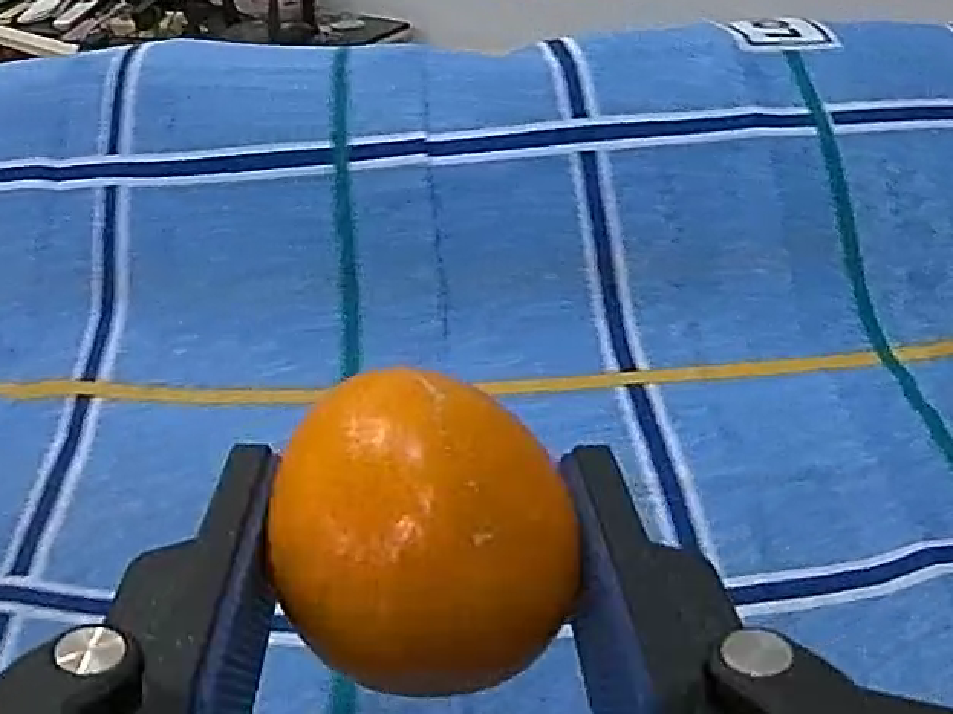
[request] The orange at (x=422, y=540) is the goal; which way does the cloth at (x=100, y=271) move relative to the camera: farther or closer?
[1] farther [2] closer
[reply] 2
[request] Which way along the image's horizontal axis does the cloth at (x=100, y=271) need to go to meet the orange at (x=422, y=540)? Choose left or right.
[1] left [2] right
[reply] 2
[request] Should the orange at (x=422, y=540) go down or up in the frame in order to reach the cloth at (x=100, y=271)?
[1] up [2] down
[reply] 1
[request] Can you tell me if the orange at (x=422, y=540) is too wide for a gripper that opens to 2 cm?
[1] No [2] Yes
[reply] 2
